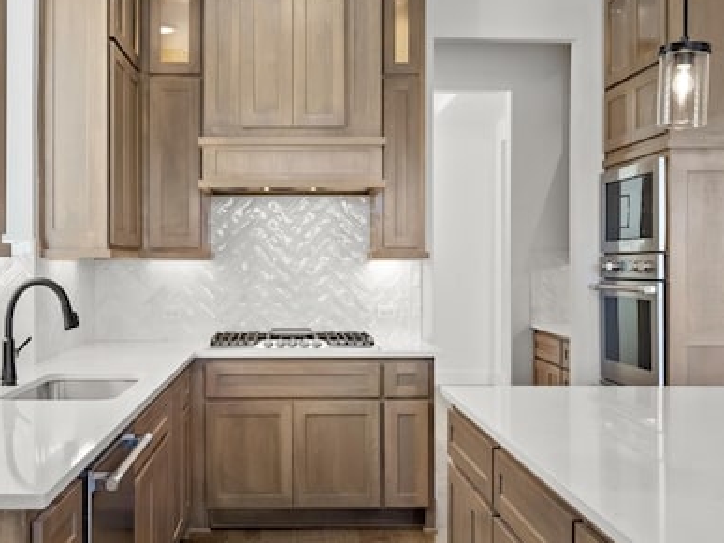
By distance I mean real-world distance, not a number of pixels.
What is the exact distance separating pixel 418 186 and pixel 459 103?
3778mm

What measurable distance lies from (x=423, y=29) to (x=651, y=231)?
1540 mm

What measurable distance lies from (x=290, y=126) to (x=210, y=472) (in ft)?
5.71

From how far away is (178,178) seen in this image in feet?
13.4

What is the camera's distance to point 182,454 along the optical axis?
350cm

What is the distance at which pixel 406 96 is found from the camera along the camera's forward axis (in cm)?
417

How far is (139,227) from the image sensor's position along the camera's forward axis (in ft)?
13.0

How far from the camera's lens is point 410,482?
12.7 ft

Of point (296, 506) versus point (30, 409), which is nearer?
point (30, 409)

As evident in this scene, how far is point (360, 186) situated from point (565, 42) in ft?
5.29

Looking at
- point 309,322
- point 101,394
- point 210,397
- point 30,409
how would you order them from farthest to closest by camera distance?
point 309,322 → point 210,397 → point 101,394 → point 30,409

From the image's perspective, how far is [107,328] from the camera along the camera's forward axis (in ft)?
14.0

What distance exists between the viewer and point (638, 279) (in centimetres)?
413

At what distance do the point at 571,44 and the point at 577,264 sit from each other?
4.16 feet

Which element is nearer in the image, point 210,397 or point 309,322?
point 210,397

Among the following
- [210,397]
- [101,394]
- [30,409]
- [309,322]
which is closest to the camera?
[30,409]

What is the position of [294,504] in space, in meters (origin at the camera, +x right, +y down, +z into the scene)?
(-0.33, 1.12, 3.82)

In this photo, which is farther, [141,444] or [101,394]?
[101,394]

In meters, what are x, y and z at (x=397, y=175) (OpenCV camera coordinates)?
(0.18, -0.51, 4.18)

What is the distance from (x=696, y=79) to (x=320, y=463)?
8.02ft

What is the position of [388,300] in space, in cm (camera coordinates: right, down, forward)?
(14, 16, 447)

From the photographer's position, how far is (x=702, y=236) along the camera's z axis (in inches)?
154

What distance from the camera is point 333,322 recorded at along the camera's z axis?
444 centimetres
